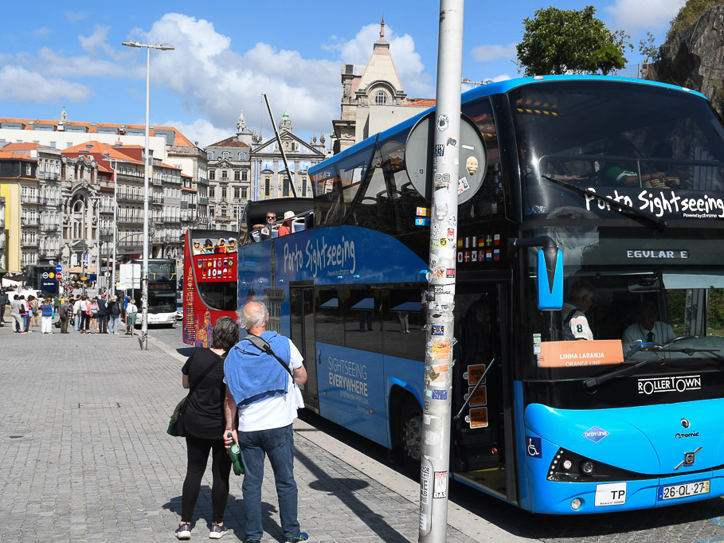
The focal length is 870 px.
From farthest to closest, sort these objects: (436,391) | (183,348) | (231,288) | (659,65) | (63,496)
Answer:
(659,65), (183,348), (231,288), (63,496), (436,391)

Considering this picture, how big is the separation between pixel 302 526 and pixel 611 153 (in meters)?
3.82

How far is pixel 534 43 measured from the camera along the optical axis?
1705 inches

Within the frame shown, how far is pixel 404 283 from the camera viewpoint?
881 centimetres

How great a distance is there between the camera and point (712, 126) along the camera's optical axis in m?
7.31

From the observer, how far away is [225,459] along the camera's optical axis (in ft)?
21.1

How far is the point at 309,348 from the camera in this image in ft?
40.2

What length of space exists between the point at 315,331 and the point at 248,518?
19.2 feet

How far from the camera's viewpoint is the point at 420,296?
848 centimetres

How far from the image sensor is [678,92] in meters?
7.45

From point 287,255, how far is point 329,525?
276 inches

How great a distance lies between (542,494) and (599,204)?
2217 mm

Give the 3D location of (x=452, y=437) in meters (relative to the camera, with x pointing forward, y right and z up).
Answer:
(7.56, 0.79, -1.45)

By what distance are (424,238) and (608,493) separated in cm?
301

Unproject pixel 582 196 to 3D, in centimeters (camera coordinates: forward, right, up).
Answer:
(659, 169, 58)

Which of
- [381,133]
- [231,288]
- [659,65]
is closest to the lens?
[381,133]

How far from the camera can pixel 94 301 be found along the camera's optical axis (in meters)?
47.5

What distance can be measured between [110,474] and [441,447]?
4330mm

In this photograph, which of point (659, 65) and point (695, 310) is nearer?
point (695, 310)

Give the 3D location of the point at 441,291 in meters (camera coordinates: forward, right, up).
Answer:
(5.89, 0.54, -0.14)

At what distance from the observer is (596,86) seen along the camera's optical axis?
723cm

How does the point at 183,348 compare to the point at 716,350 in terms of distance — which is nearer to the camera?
the point at 716,350

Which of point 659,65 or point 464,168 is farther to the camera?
point 659,65
